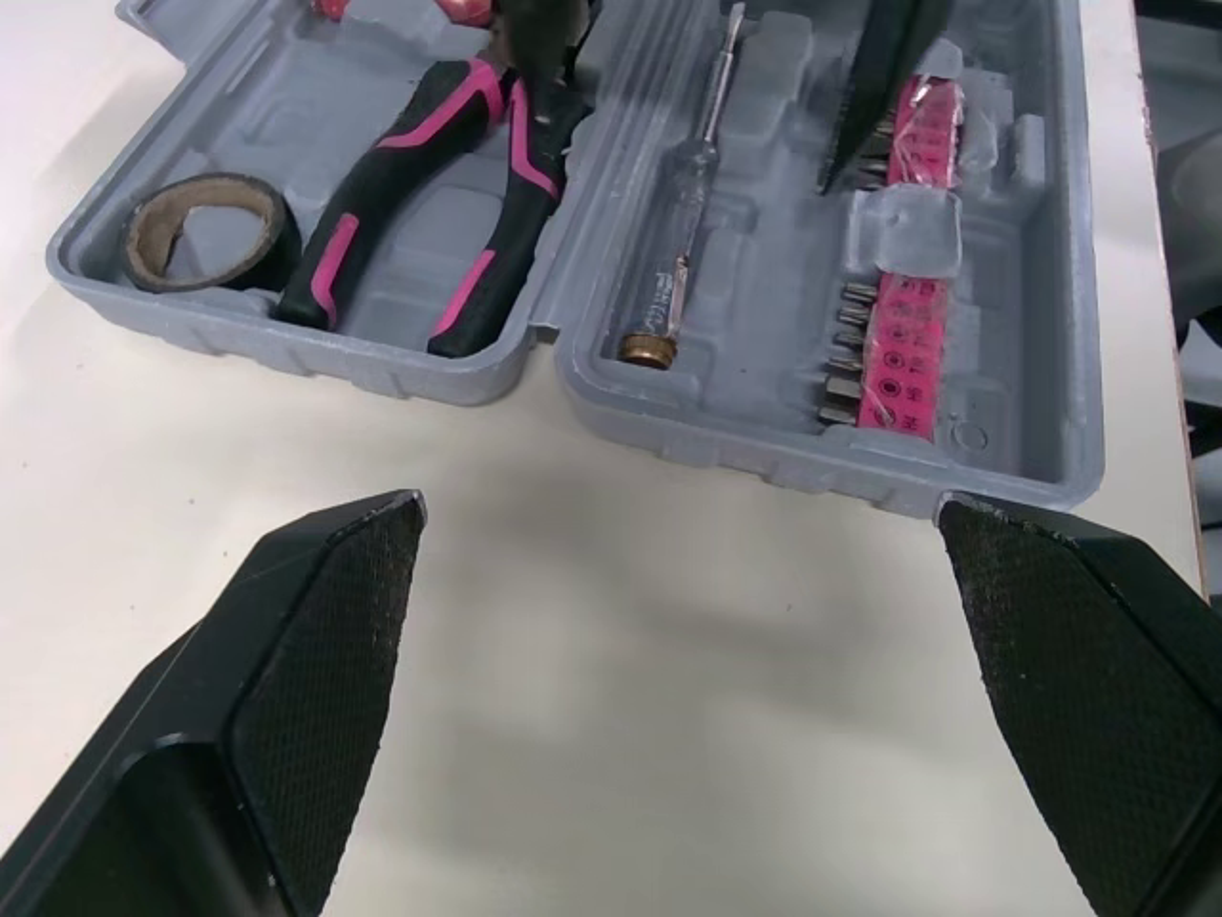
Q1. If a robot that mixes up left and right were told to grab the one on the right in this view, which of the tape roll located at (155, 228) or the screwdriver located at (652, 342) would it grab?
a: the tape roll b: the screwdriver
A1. a

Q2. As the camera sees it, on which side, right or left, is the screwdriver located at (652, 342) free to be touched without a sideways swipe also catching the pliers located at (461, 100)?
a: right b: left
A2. a

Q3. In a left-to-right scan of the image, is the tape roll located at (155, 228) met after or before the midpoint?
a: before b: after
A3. a

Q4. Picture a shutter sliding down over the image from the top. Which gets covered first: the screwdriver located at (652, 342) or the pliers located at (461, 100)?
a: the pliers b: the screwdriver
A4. a

